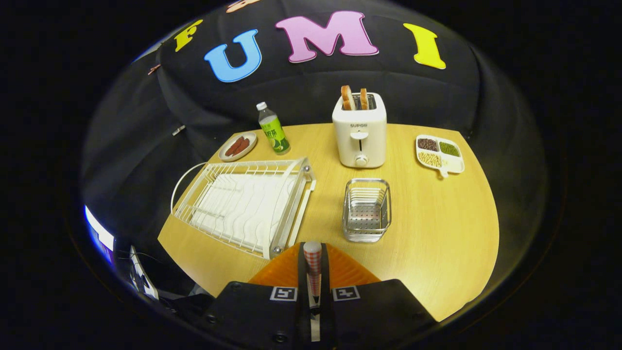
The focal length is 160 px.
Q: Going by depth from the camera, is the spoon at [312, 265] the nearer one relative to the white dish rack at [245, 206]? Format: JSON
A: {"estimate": true}
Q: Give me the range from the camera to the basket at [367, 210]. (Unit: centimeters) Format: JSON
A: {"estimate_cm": 31}
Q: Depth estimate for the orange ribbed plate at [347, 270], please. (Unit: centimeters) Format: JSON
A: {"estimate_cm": 9}
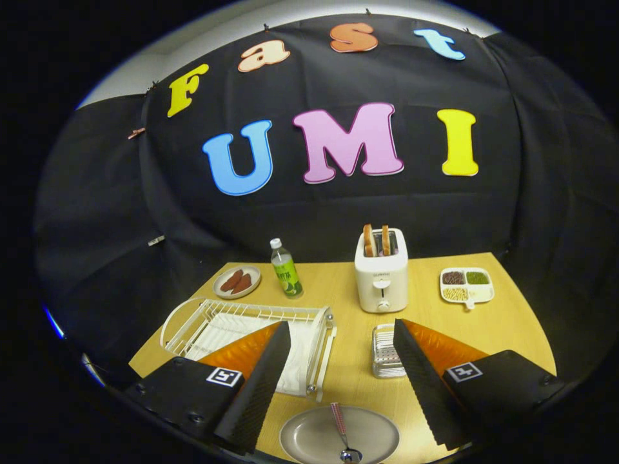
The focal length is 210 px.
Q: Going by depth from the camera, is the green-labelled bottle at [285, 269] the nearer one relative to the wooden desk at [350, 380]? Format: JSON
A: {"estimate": false}
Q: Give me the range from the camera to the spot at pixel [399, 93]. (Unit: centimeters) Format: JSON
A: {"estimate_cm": 52}
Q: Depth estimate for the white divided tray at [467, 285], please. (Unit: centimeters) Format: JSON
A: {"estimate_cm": 43}
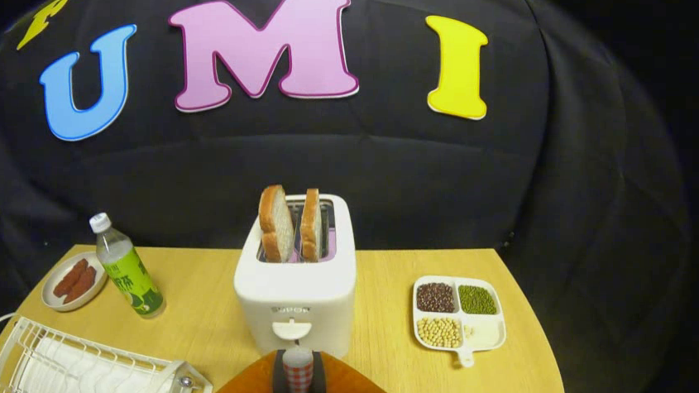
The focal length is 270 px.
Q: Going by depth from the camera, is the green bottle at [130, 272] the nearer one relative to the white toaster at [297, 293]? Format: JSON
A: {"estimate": false}
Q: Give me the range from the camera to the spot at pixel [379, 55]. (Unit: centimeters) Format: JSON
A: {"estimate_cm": 46}
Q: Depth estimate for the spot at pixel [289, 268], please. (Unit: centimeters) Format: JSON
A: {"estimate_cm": 24}
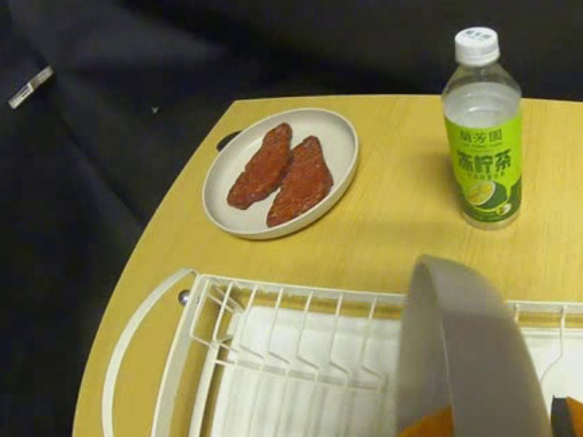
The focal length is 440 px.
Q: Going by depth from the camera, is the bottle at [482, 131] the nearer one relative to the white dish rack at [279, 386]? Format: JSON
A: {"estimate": true}
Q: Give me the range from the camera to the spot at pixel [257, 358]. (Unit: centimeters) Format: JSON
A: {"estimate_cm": 40}
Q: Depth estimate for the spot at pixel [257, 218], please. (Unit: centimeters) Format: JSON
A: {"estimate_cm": 50}
